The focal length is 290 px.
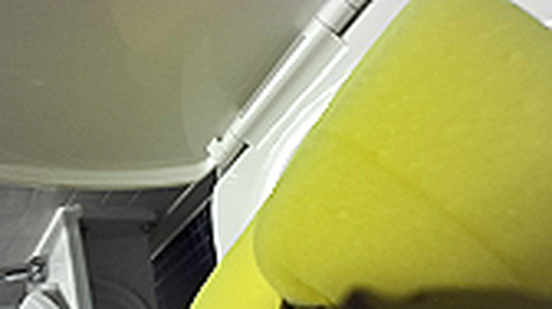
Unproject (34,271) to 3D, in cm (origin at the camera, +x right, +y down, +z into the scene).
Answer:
(-61.4, 30.0, 74.8)

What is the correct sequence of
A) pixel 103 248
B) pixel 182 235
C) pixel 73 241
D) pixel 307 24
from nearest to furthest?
pixel 307 24 < pixel 73 241 < pixel 103 248 < pixel 182 235

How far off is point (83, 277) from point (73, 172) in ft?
1.740

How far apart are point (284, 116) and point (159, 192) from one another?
28.09 inches

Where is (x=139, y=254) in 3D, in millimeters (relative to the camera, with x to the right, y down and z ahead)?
(-421, 320, 938)

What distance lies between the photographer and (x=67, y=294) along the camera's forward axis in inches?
25.93

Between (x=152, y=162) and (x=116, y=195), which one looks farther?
(x=116, y=195)

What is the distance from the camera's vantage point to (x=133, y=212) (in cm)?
87.8

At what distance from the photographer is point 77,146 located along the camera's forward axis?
27.6cm

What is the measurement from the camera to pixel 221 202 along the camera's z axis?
1.000 feet

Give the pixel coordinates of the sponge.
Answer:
[418, 166]

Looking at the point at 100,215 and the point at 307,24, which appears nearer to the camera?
the point at 307,24

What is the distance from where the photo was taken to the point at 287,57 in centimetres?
26.8

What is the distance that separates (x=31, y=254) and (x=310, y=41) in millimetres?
1031

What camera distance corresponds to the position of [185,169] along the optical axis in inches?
12.27

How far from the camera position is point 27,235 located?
0.772 metres

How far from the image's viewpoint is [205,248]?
102.2 cm

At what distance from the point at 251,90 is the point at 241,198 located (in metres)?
0.110
